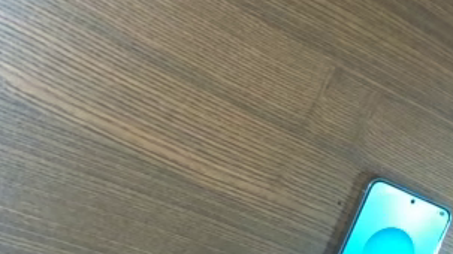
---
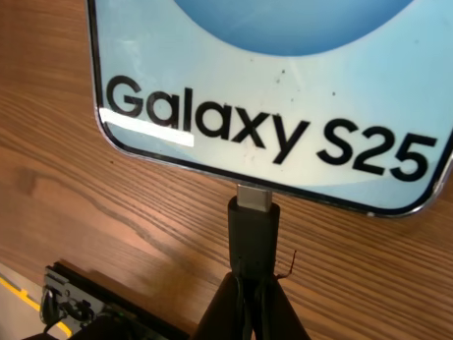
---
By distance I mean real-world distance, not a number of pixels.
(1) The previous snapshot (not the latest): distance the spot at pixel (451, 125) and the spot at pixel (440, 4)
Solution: My estimate is 8.1 cm.
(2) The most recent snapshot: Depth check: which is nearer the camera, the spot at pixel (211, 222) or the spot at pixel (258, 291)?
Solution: That's the spot at pixel (258, 291).
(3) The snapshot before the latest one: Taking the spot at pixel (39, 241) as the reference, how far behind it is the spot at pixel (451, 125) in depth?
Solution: About 4.5 cm further away.
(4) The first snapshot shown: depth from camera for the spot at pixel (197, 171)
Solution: The spot at pixel (197, 171) sits about 29.2 cm away.
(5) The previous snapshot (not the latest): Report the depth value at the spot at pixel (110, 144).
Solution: Looks like 28.1 cm.
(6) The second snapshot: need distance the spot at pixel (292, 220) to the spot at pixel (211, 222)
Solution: It comes to 9.9 cm.
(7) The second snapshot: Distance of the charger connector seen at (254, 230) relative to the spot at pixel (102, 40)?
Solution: I'd say 5.6 cm.
